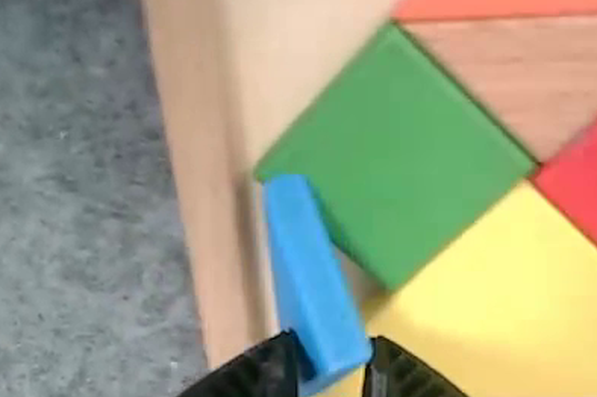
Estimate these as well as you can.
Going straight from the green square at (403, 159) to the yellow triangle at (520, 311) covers four centimetres.
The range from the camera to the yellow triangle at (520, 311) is thirteen centimetres.
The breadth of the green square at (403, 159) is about four centimetres.
